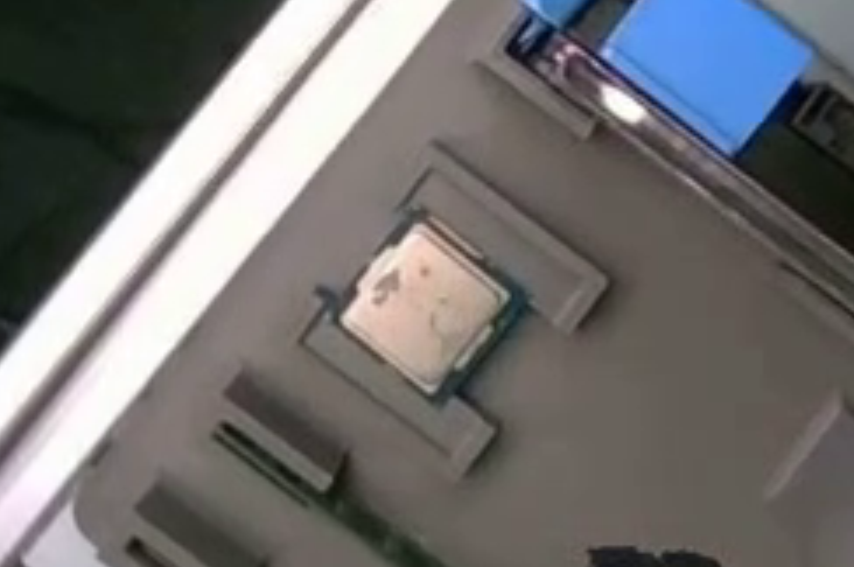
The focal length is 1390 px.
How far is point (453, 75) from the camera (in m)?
0.357
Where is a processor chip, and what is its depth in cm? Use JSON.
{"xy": [425, 309], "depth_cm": 34.5}
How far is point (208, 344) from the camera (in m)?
0.362
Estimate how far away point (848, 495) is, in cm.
31.0
